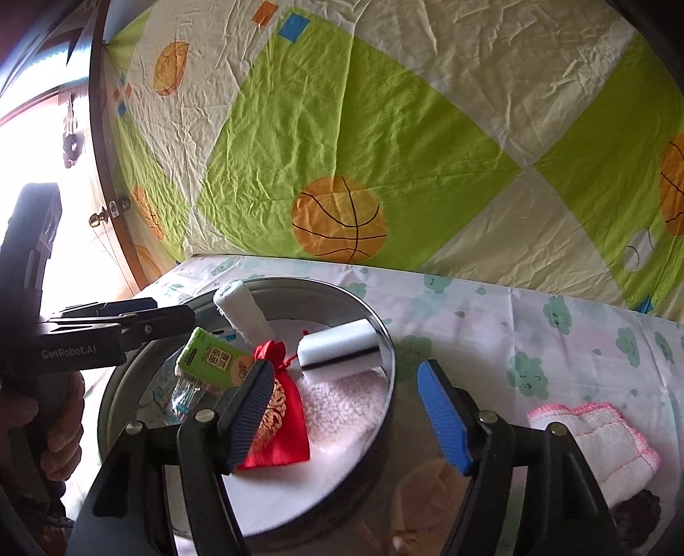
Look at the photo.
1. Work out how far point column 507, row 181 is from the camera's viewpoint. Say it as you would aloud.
Twenty-four centimetres.
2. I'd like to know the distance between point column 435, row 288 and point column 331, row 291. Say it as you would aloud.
Sixteen centimetres.
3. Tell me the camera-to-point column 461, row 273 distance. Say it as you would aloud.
Thirty-five centimetres.
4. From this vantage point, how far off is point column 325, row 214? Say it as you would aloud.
Thirty-six centimetres.
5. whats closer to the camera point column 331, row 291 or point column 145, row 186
Point column 331, row 291.
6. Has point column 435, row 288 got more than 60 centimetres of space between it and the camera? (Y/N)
N.
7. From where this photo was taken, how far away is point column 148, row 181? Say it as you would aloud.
Forty-seven centimetres.
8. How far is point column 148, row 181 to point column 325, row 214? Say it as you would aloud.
Forty-nine centimetres.
